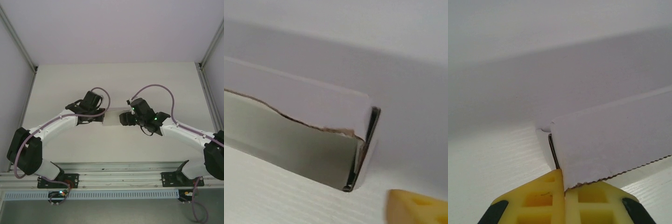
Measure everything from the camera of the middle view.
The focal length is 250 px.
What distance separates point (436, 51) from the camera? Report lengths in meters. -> 0.227 m
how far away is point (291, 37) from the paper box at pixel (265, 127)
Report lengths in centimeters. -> 9.3 cm
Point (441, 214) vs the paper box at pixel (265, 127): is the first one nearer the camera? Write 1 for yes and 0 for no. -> 1
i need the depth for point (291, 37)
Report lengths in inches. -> 9.7 in
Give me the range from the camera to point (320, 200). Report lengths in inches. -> 8.0 in
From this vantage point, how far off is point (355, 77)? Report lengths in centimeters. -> 22.8 cm
